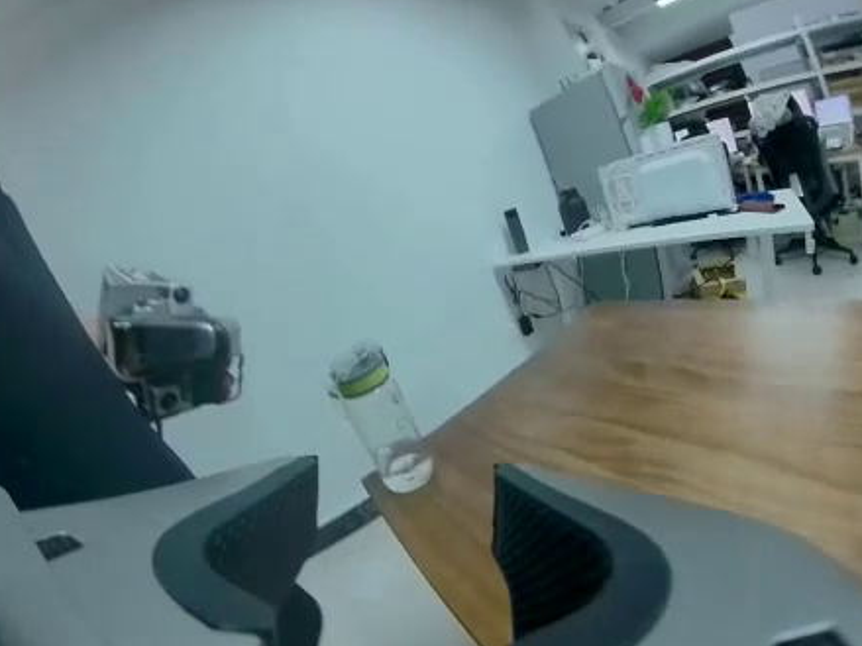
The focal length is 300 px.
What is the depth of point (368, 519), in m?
1.18
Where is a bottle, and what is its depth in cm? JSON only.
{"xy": [377, 417], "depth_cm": 30.2}
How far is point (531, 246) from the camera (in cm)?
150.6
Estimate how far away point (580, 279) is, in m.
1.71
